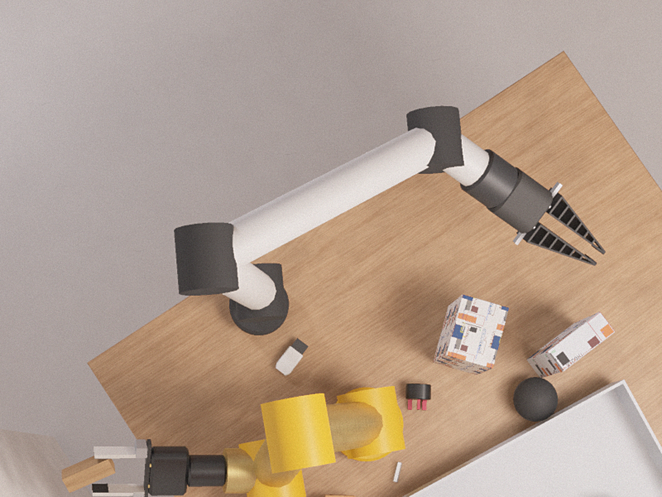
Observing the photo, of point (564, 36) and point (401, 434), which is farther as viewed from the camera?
point (564, 36)

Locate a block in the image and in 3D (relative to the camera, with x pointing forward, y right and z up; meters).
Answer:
(87,472), at (2.139, -0.342, -0.314)

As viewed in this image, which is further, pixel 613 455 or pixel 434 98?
pixel 434 98

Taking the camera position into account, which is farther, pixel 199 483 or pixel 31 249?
pixel 31 249

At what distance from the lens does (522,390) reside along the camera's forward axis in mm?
2262

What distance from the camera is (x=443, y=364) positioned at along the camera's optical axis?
2293mm

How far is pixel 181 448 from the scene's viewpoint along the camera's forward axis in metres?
2.168

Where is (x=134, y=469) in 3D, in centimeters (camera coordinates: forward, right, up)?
(313.1, -40.4, -45.3)

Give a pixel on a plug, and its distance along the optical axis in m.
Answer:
[291,357], 2.290 m

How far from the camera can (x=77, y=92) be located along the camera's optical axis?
3.236 metres

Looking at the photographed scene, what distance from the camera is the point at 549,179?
2365 millimetres

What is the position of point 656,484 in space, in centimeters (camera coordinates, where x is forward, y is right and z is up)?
(230.3, 49.3, -35.7)

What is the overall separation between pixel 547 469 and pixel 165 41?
141.3 centimetres

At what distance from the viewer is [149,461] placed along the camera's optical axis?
2.156 m

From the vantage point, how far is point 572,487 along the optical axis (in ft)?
7.534

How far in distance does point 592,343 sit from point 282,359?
18.26 inches

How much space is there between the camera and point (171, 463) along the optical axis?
215.4 centimetres

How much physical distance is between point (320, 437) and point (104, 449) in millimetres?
363

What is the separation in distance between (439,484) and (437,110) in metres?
0.637
